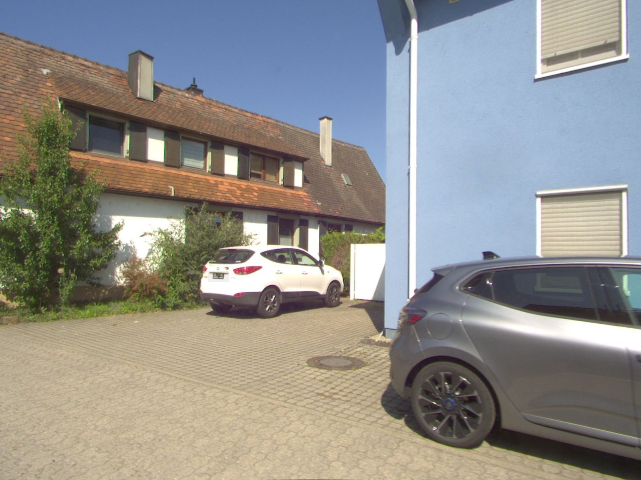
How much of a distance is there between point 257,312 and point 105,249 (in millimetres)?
4118

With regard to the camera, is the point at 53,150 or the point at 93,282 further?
the point at 93,282

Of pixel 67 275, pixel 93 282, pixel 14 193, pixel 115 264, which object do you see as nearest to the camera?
pixel 14 193

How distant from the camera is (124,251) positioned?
1107 cm

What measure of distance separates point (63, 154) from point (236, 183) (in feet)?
19.7

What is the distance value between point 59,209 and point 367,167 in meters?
16.8

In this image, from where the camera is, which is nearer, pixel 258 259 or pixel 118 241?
pixel 258 259

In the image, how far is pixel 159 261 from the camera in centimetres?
1158

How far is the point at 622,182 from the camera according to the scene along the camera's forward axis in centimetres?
483

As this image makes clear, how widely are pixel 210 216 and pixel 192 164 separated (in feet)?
12.2

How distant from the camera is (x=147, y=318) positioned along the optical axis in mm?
8710

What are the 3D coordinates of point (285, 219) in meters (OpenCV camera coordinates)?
(-1.38, -0.77, 15.46)

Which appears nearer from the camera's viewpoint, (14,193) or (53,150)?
(14,193)

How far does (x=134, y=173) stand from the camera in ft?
38.0

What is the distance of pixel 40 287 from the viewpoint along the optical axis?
895 centimetres

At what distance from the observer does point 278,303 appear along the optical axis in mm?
9274

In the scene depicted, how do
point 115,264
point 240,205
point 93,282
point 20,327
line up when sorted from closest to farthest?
point 20,327 → point 93,282 → point 115,264 → point 240,205

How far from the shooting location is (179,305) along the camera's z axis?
10360mm

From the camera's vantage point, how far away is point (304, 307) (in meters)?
11.0

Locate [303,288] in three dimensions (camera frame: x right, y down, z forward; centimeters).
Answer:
(-44, 119, 1000)

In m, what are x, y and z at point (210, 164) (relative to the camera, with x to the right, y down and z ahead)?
(-3.88, -2.56, 13.83)

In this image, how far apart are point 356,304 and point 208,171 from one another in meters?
6.82

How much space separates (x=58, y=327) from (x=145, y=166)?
5.96 m
